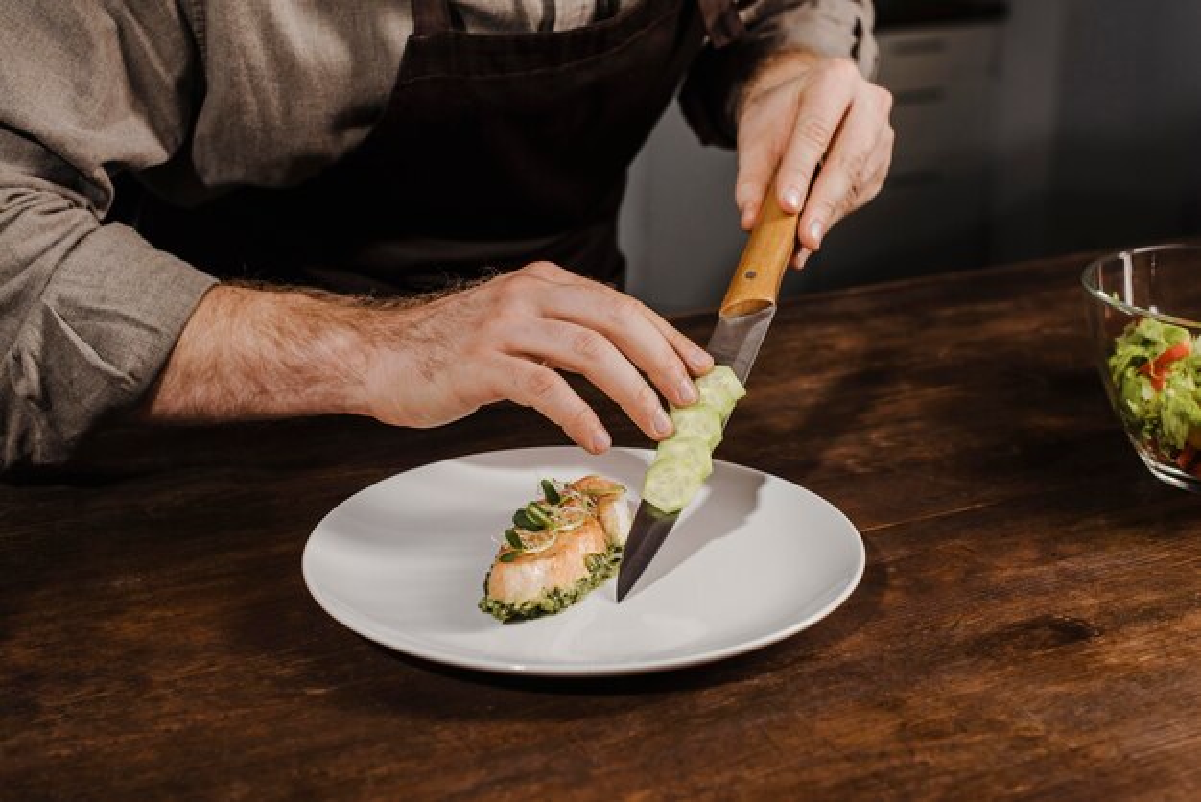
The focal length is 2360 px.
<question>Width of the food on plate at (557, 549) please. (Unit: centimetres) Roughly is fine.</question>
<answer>Approx. 5 centimetres</answer>
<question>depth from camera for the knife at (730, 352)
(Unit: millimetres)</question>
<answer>Approx. 1194 millimetres</answer>
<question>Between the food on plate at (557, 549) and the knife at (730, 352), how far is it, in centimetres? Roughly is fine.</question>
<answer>Approx. 17 centimetres</answer>
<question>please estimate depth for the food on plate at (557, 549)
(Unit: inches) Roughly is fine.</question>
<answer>Approx. 43 inches</answer>
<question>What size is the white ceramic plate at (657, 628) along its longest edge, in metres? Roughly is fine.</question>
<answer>Approx. 0.26 metres</answer>
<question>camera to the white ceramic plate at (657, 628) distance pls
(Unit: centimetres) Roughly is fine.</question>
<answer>Approx. 106 centimetres</answer>
